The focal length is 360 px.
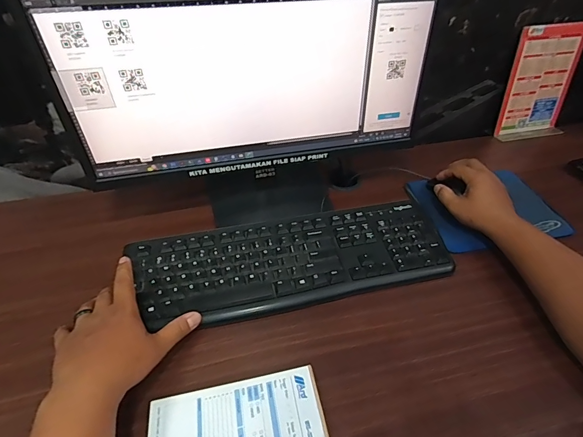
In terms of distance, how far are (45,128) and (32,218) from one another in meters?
0.15

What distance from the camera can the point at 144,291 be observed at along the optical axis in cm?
46.4

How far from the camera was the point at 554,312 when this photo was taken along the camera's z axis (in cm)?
42.0

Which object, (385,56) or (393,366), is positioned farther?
(385,56)

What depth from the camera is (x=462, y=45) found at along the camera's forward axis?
0.66 m

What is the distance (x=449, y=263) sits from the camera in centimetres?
49.1

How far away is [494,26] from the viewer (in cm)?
63.5

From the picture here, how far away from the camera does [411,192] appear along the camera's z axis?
2.054 ft

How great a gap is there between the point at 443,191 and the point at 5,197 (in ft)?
2.45

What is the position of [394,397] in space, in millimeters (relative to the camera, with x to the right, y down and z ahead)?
(109, 189, 380)

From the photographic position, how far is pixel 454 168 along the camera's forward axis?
0.56m

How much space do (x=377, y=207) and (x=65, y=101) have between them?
44.7 cm

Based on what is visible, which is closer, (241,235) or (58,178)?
(241,235)

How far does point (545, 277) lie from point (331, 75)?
0.38 metres

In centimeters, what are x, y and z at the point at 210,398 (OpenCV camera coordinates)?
(-8.2, 18.5, 37.7)

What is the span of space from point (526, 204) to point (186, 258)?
0.56 meters

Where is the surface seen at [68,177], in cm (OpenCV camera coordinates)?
(-39.4, -7.2, 66.4)

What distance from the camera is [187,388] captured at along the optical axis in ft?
1.27

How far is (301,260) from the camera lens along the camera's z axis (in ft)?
1.61

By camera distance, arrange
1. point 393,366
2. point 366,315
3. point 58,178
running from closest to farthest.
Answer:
point 393,366 → point 366,315 → point 58,178

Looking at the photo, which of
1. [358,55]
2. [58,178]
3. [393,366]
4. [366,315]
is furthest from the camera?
[58,178]

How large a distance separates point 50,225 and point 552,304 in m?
0.73

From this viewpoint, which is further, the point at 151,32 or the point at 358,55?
the point at 358,55
